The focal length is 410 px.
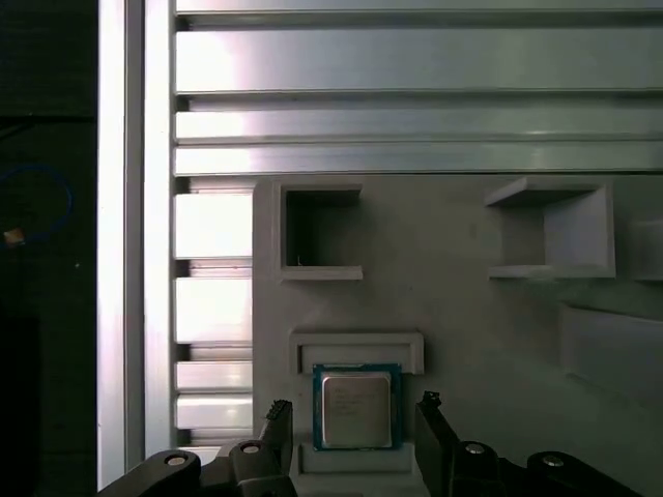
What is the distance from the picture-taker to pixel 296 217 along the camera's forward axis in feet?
0.586

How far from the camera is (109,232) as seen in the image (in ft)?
0.642

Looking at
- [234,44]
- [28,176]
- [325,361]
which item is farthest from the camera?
[28,176]

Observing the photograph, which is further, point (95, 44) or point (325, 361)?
point (95, 44)

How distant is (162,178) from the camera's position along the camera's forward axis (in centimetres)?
19.7

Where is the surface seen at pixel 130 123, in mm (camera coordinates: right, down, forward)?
(-98, -64, 200)

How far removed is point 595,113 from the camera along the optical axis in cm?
19.9

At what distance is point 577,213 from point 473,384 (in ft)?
0.284

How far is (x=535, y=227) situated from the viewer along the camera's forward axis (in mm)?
189

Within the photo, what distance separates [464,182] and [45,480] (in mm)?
1302

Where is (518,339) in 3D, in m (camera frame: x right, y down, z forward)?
(0.087, 0.039, 0.188)

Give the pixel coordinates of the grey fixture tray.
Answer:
(466, 310)

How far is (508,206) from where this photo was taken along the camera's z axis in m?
0.188

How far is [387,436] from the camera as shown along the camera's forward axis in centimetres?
17.3

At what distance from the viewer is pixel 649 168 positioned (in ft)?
0.645

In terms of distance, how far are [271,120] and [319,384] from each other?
0.411 feet

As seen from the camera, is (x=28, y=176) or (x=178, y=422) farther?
(x=28, y=176)

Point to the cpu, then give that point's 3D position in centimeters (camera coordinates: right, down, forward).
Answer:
[357,407], at (1.2, 6.5, 17.2)

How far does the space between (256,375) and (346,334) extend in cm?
4.6
